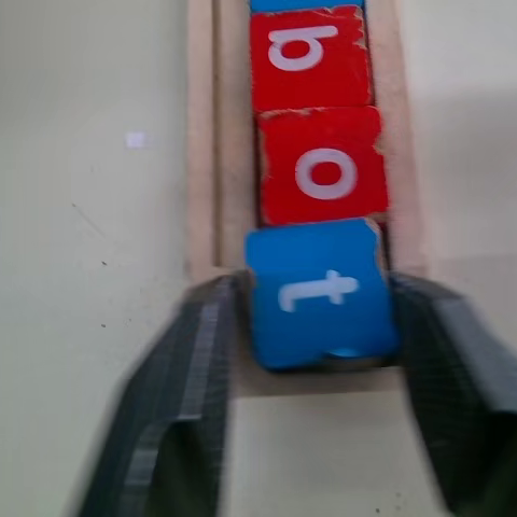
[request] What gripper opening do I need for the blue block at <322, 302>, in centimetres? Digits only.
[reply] 2.9
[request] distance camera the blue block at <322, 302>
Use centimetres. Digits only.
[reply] 9.1
